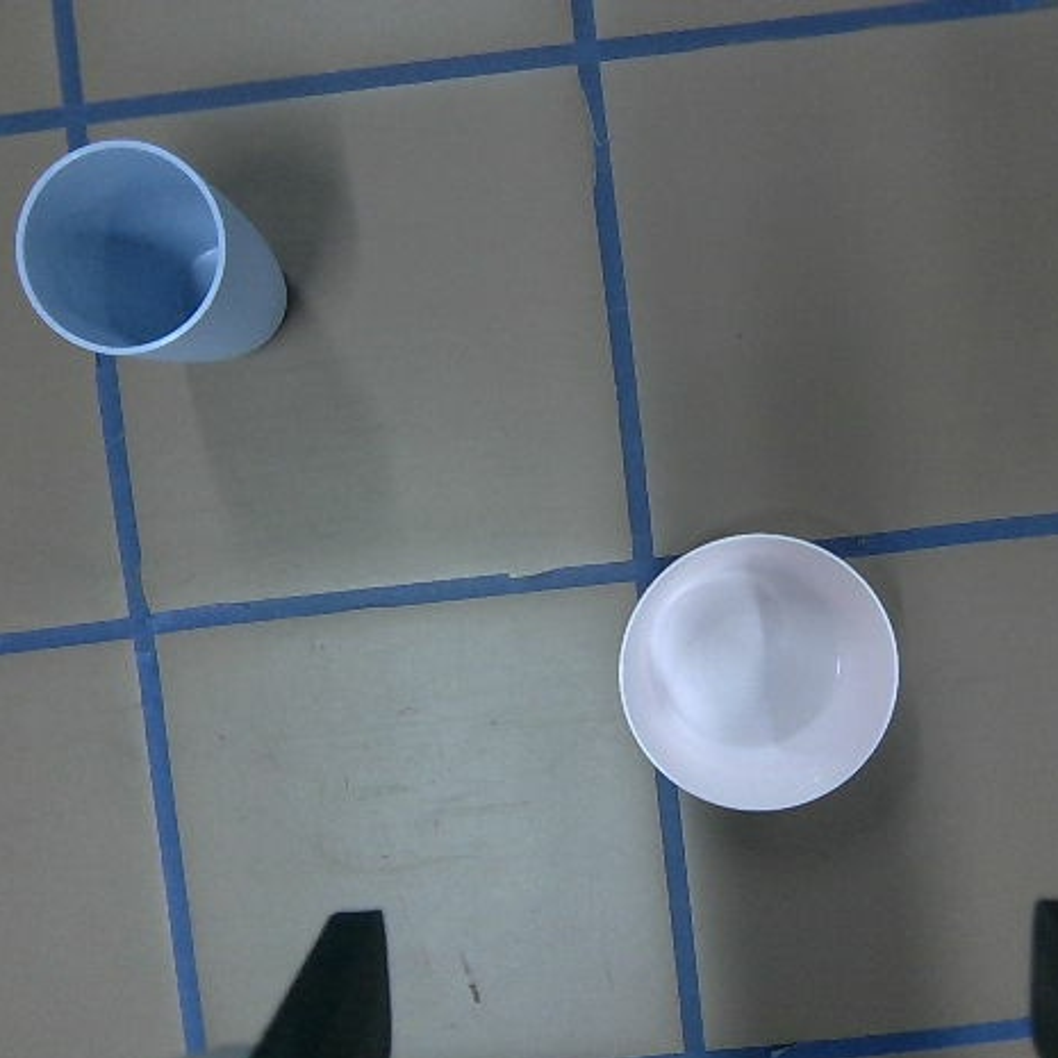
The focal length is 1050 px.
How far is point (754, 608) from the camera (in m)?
0.49
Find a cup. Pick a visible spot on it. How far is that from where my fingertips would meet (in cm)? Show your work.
Where the fingertips would meet: at (702, 928), depth: about 16.0 cm
Cup: at (142, 262), depth: about 46.1 cm
Ahead = object depth - fingertip depth = 46.1 - 16.0 = 30.1 cm
Right of the fingertips: about -22.1 cm
Down from the fingertips: about -18.3 cm
Straight-line distance = sqrt(ahead^2 + right^2 + down^2) = sqrt(30.1^2 + (-22.1)^2 + (-18.3)^2) = 41.6 cm
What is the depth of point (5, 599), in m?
0.50
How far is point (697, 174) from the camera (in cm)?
48.3
